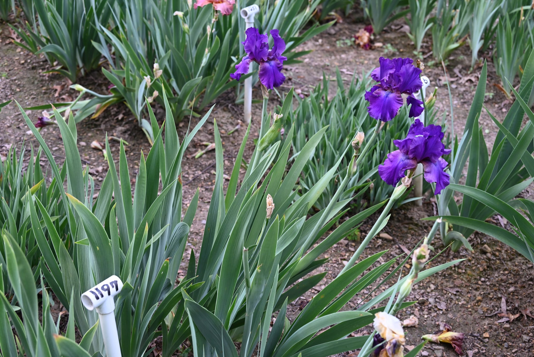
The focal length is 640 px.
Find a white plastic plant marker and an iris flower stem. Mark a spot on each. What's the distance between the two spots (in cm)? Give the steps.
White plastic plant marker: pixel (419, 166), depth ≈ 161.4 cm
Iris flower stem: pixel (335, 199), depth ≈ 103.4 cm
Gap across the image ≈ 28.2 cm
Depth gap = 161.4 − 103.4 = 58.0 cm
Straight-line distance = √(gap across the image² + depth gap²) = √(28.2² + 58.0²) = 64.5 cm
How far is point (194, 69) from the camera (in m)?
1.89
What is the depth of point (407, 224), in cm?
170.8
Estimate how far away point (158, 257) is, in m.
1.13
